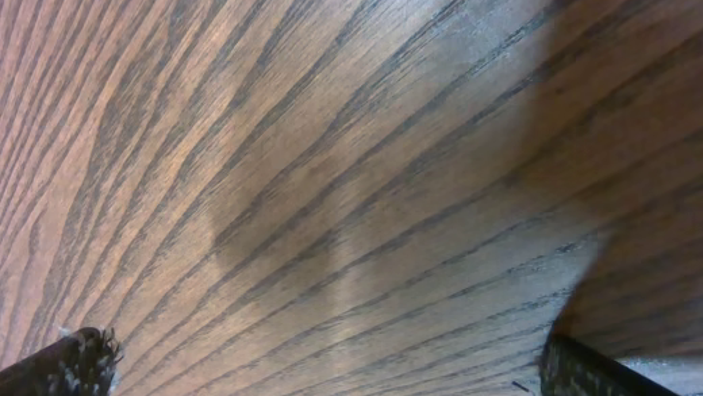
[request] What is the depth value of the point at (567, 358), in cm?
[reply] 8.9 cm
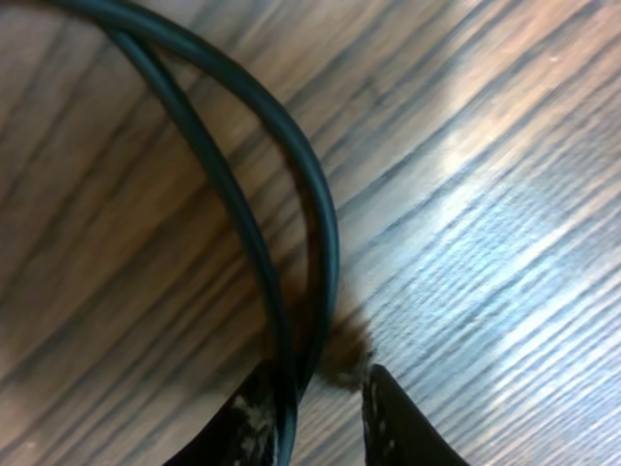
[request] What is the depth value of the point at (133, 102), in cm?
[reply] 7.3 cm
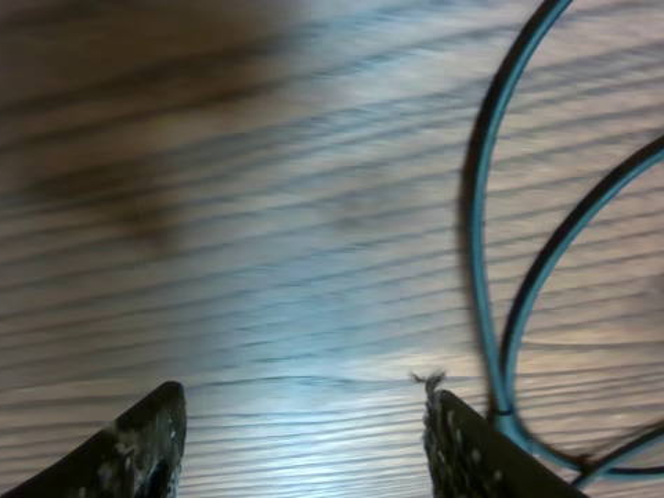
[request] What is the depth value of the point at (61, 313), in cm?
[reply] 11.6 cm
